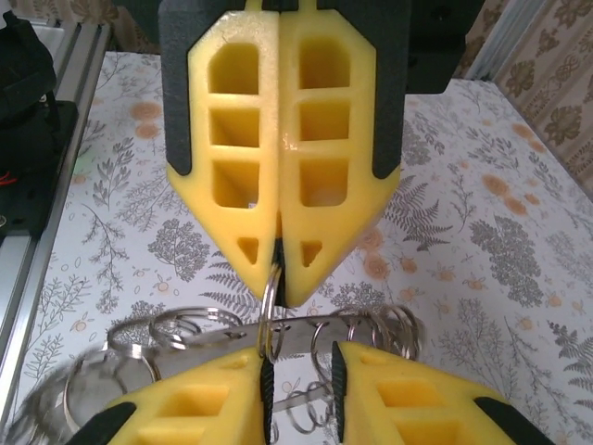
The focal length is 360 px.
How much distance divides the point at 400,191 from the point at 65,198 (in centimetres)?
39.1

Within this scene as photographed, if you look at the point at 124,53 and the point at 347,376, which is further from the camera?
the point at 124,53

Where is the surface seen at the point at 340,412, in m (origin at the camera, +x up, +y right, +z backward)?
(-0.042, 0.009, -0.080)

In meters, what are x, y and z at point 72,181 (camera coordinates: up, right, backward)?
(0.045, -0.246, -0.390)

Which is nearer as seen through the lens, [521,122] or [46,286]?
[46,286]

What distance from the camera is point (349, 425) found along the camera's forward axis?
0.068 metres

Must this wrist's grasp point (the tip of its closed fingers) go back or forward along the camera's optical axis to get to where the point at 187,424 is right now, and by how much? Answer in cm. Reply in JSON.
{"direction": "back", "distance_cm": 3.5}

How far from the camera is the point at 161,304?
1.069 ft

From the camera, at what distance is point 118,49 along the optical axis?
0.603m

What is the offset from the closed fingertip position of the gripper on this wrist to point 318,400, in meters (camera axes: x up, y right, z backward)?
(-0.114, 0.015, -0.208)

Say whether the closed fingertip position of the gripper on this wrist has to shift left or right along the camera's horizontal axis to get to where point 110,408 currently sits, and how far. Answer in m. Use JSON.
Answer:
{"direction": "left", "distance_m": 0.034}

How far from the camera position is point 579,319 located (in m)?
0.401

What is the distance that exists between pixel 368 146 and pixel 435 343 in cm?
33.0

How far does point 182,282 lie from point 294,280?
0.944 feet

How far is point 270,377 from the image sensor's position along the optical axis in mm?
83

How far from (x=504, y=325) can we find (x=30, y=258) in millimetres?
474

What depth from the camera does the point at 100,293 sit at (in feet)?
1.056

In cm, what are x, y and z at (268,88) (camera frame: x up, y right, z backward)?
(2.8, -0.6, -7.5)

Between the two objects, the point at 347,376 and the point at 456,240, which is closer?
the point at 347,376

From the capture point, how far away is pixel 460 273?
1.345 ft

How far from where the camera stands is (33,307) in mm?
305

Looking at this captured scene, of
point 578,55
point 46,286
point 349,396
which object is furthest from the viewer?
point 578,55

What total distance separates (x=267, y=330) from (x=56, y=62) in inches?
23.41

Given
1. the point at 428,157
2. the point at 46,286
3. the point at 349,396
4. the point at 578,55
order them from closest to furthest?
the point at 349,396, the point at 46,286, the point at 428,157, the point at 578,55

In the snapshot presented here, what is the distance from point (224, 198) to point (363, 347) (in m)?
0.048

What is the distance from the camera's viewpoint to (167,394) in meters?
0.067

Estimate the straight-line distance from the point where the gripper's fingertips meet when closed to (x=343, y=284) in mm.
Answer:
285
